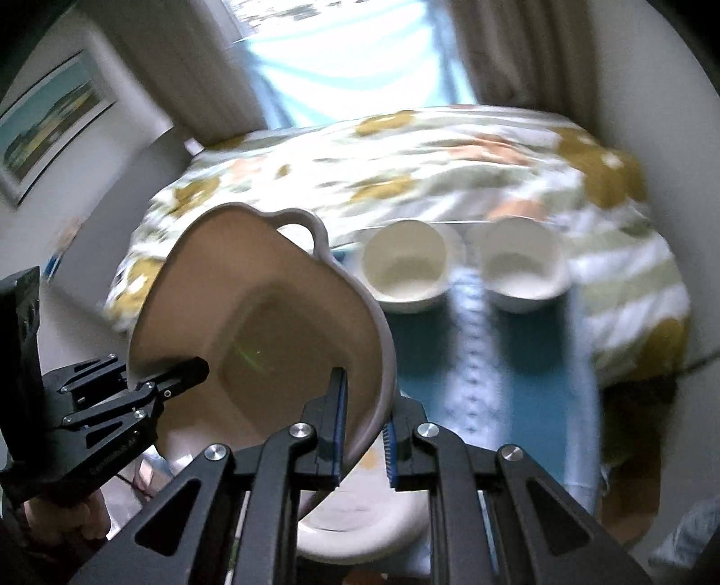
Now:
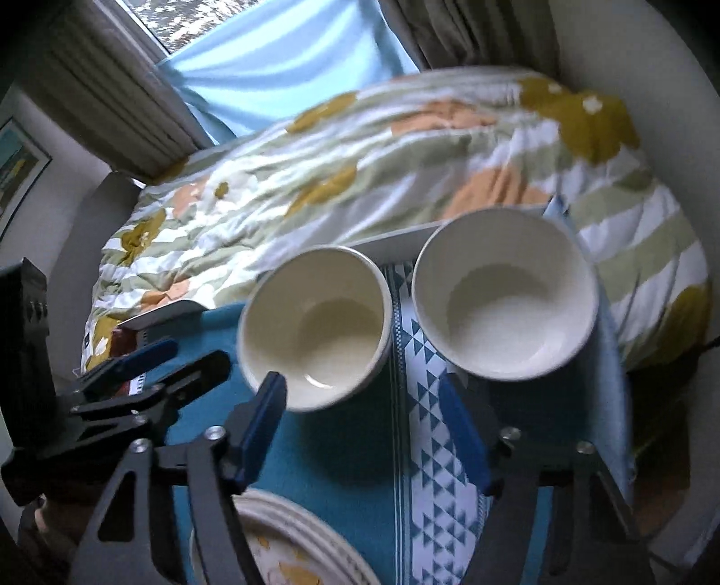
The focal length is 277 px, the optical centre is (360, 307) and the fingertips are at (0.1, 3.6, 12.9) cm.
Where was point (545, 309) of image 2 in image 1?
[540, 281]
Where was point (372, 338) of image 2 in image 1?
[430, 281]
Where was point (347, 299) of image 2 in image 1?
[420, 256]
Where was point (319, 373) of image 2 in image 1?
[392, 297]
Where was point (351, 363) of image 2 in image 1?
[416, 294]
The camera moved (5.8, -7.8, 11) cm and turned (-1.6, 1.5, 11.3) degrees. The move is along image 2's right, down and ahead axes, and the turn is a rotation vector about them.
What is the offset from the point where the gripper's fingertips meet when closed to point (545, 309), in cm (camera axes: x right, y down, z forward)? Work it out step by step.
In image 1: (540, 281)
Lens distortion: too large to triangulate
Depth by eye ~ 16.3 cm
Right of the camera ~ 13.0 cm
Down from the camera ~ 0.2 cm
From the fingertips = (right, down, depth) - fingertips = (13.0, 0.2, 16.3) - (0.1, 3.6, 12.9) = (12.9, -3.4, 3.4) cm
Would closing now pinch that exact spot? no
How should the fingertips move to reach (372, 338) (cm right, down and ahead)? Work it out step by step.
In image 1: (430, 281)
Lens distortion: small
With the camera's turn undone = (430, 281) rotated by (1.6, -1.5, -11.3) degrees = (415, 261)
Disparity in y = 261 - 338 = -77 px
Pixels from centre = 261 - 307 = -46 px
Depth = (focal length * move down - pixels from centre * move ahead) / disparity = (277 * (-7.8) - (-46) * 11) / (-77) = (-2160.6 - (-506)) / (-77) = -1654.6 / (-77) = 21.5 cm
Right of the camera = (x - centre x) * depth / focal length = (372 - 360) * 21.5 / 277 = 0.9 cm
Down from the camera = (y - centre y) * depth / focal length = (338 - 307) * 21.5 / 277 = 2.4 cm
From the fingertips = (right, down, depth) - fingertips = (0.9, 2.4, 21.5) - (0.1, 3.6, 12.9) = (0.8, -1.2, 8.6) cm
Would closing now pinch that exact spot? no
